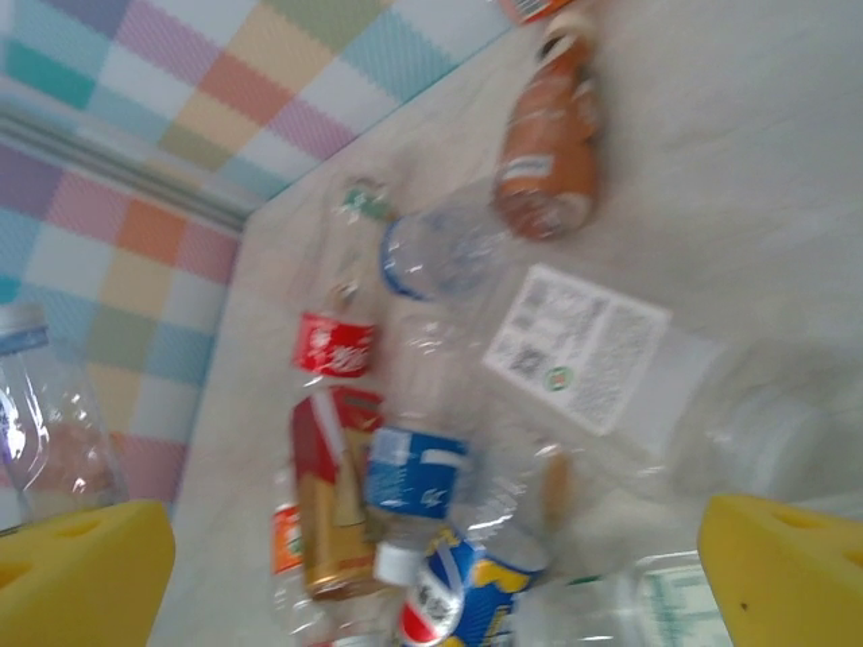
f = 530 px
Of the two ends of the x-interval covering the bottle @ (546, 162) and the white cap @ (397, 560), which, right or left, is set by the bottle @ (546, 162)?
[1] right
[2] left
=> 1
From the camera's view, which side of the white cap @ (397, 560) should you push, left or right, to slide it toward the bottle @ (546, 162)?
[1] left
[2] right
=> 1
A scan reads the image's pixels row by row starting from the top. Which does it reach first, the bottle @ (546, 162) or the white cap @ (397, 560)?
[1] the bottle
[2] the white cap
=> 1
